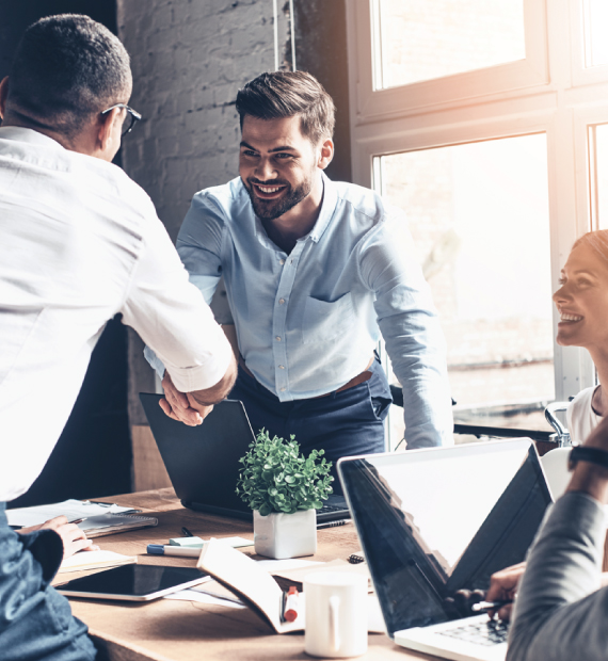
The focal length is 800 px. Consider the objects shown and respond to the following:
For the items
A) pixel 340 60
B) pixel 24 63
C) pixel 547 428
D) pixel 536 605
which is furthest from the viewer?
pixel 340 60

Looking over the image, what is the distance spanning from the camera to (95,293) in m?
1.10

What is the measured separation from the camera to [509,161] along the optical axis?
2.80 metres

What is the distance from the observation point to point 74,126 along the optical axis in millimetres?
1214

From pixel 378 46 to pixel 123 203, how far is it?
7.52 feet

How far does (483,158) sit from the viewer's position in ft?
9.48

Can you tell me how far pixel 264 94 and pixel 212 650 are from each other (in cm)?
154

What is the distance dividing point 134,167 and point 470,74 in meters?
1.74

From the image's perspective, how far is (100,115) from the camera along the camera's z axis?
4.06 ft

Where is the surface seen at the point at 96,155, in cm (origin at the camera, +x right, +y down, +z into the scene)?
(-33, -28, 126)

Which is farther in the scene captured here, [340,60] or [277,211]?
[340,60]

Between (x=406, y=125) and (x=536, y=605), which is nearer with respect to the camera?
(x=536, y=605)

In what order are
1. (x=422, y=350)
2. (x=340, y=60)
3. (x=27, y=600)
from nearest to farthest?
(x=27, y=600)
(x=422, y=350)
(x=340, y=60)

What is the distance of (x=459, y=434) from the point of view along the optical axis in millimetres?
2861

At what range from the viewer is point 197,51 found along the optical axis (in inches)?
139

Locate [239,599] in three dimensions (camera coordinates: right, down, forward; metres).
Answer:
(-0.09, 0.39, 1.17)

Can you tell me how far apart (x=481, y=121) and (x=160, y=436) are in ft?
5.34

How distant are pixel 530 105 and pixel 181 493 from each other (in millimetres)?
1707

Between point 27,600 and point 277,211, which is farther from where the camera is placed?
point 277,211

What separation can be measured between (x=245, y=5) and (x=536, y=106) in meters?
1.33

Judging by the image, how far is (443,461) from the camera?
1.18 meters

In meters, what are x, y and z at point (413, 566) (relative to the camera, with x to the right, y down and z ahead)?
(0.15, 0.32, 1.08)

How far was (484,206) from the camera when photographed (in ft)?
9.73
